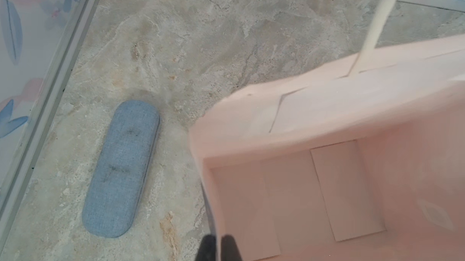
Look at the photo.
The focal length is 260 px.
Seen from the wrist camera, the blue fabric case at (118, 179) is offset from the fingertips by 0.121 m to the left.
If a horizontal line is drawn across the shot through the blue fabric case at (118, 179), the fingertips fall below it.
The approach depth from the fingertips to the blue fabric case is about 0.178 m.
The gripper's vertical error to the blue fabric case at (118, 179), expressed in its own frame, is 0.129 m down.
